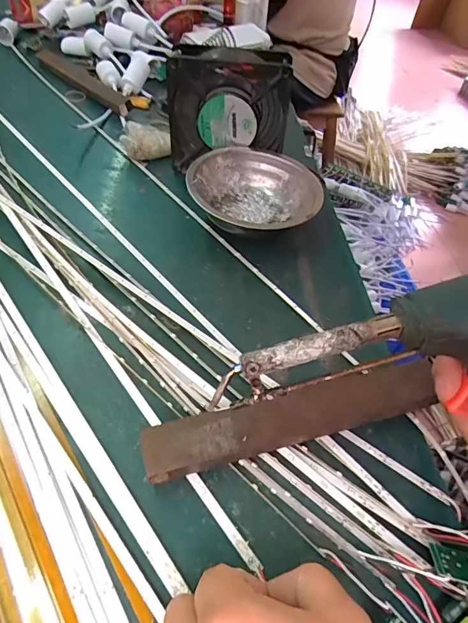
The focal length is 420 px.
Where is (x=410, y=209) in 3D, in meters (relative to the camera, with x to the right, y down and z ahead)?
(0.712, -0.412, 1.685)

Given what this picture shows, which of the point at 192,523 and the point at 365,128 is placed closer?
the point at 192,523

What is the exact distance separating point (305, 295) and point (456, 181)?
5.842 feet

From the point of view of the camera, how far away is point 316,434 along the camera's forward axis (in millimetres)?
268

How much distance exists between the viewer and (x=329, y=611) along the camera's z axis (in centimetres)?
17.3

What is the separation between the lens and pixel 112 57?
0.64 m

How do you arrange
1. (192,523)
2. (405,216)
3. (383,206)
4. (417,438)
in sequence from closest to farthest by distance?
1. (192,523)
2. (417,438)
3. (383,206)
4. (405,216)

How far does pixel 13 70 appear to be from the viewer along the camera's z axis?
642 mm

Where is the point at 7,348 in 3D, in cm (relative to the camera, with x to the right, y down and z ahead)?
(-16.3, 2.7, 30.0)

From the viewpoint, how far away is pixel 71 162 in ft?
1.55

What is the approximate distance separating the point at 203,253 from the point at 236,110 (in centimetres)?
15.1

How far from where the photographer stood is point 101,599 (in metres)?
0.21

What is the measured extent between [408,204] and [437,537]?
5.501 ft

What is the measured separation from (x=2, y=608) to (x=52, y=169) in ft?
1.34

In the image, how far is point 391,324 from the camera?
21.3cm

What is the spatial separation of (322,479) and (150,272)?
21.9 cm

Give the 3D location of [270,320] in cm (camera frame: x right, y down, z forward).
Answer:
(3.0, 0.7, 34.0)

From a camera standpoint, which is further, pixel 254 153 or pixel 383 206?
pixel 383 206

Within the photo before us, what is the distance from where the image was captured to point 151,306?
33.4 cm

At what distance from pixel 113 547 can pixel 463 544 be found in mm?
192

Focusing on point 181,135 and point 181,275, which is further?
point 181,135

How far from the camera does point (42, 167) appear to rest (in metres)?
0.46

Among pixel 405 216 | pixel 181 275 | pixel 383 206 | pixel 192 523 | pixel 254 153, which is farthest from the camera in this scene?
pixel 405 216
